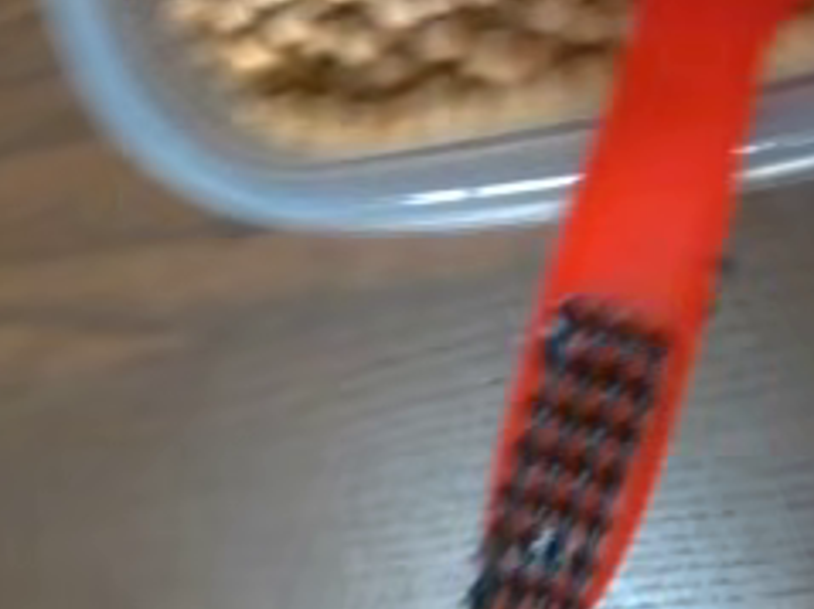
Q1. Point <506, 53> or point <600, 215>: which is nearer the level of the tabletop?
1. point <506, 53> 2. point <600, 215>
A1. 1. point <506, 53>

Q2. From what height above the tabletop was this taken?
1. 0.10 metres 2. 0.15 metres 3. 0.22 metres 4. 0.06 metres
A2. 3. 0.22 metres

